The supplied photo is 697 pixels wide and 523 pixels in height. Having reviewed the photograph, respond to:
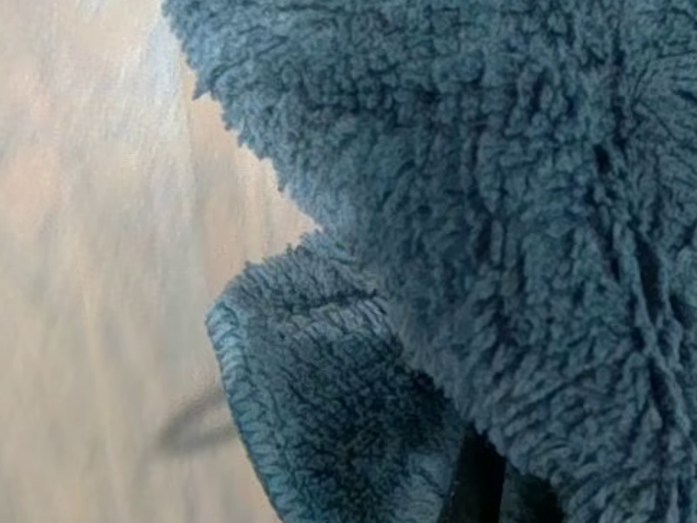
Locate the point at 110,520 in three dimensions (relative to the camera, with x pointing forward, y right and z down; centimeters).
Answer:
(35.6, -8.3, 9.4)

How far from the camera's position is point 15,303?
0.341 metres

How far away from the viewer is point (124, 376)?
340mm

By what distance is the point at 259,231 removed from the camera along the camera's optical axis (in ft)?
1.034

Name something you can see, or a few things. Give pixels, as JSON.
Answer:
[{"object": "cloth", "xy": [565, 118]}]

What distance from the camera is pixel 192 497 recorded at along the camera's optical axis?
346 millimetres

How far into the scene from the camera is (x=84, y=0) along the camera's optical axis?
0.310 meters

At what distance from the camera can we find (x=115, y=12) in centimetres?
30.8

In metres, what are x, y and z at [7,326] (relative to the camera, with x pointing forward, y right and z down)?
(0.344, -0.112, 0.023)

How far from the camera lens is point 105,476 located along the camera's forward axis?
351 millimetres

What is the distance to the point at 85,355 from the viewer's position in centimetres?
34.1
